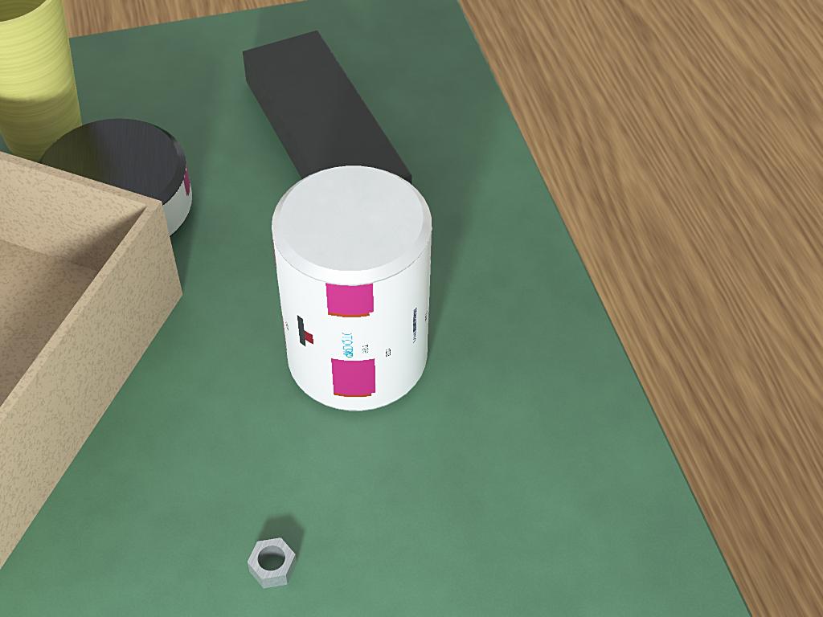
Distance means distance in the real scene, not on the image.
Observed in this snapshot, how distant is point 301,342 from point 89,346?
102 mm

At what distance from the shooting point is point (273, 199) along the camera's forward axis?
2.286ft

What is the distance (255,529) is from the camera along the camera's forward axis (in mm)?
562

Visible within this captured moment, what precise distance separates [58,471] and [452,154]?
0.993 feet

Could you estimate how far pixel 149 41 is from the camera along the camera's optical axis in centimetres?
78.6

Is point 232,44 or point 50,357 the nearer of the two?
point 50,357

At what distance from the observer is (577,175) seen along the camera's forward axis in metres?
1.768

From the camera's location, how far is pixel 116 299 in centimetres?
57.8

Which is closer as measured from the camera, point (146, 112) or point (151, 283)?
point (151, 283)

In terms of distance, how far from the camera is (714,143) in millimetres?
1814

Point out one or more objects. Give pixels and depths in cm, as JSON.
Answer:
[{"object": "nut", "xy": [272, 550], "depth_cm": 55.0}, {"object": "block", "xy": [317, 108], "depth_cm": 70.7}]

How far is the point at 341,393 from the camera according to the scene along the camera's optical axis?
0.588m

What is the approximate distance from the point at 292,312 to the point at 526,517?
0.150 meters

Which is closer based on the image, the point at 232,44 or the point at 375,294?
the point at 375,294

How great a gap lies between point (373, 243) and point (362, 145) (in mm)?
172

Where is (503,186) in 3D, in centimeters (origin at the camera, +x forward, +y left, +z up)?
(70.5, -5.5, 7.3)

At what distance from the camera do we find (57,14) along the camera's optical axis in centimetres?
64.8

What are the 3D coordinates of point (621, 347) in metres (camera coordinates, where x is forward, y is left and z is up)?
(0.632, -0.113, -0.021)
